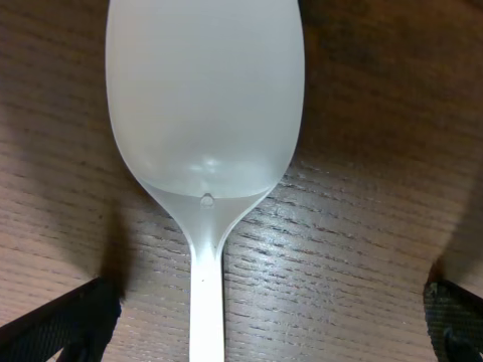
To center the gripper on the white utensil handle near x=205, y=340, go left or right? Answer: left
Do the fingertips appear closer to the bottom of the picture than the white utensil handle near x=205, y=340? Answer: no
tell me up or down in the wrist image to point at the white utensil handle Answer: down
